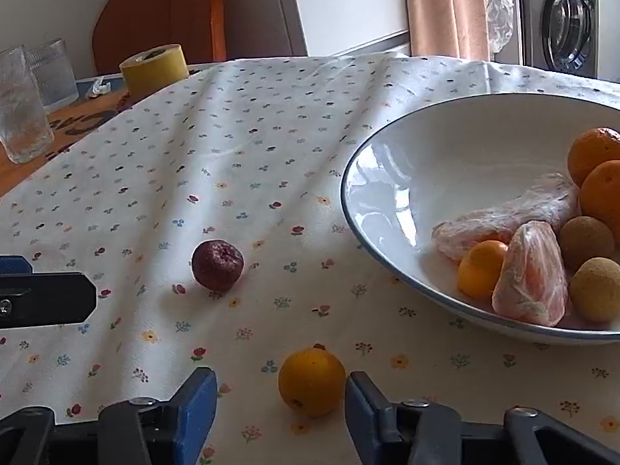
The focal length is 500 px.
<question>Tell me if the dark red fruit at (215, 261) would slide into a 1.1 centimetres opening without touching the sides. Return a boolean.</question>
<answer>False</answer>
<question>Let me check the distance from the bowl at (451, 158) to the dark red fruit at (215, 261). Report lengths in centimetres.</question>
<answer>15.2 centimetres</answer>
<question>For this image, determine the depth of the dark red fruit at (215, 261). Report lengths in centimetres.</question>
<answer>24.7 centimetres</answer>
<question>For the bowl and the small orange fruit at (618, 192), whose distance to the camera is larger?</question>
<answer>The bowl</answer>
